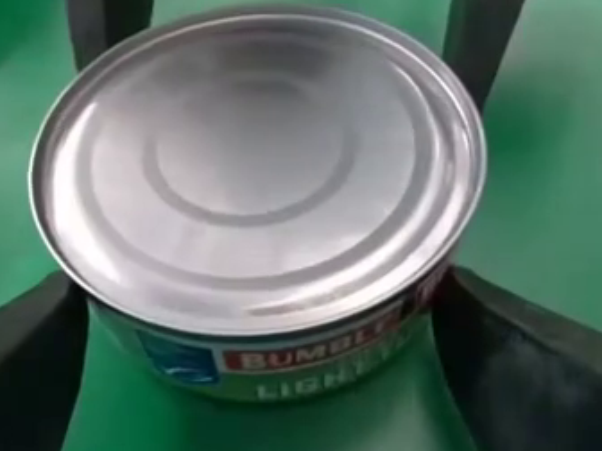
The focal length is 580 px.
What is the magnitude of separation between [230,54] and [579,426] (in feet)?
0.29

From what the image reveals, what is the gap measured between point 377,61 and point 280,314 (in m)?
0.06

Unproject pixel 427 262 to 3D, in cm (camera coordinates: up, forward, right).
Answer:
(-0.6, 9.4, 1.9)

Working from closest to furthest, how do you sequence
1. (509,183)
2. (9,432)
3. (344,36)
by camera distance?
1. (9,432)
2. (344,36)
3. (509,183)

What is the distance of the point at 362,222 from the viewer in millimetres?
98

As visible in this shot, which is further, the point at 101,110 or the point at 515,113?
the point at 515,113

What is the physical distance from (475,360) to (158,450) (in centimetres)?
6.1

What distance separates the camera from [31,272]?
0.444ft

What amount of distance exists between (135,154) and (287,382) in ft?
0.16

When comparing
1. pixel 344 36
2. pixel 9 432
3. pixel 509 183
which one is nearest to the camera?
pixel 9 432

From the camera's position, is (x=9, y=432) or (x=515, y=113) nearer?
(x=9, y=432)

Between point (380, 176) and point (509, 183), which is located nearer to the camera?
point (380, 176)

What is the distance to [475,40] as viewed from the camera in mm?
131

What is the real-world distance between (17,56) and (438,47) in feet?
0.46

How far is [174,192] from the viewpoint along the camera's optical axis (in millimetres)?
102

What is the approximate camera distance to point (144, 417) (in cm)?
11.5

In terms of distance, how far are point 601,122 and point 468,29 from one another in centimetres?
5.4

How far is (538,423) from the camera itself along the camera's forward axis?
0.274 feet

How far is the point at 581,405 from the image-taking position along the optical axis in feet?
0.25

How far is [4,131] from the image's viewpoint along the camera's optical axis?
0.542 ft

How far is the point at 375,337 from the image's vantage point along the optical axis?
0.329ft

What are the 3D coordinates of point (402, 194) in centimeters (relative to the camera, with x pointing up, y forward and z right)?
(0.5, 10.1, 1.6)

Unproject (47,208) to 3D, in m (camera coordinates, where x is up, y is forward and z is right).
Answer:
(0.003, 0.100, -0.046)
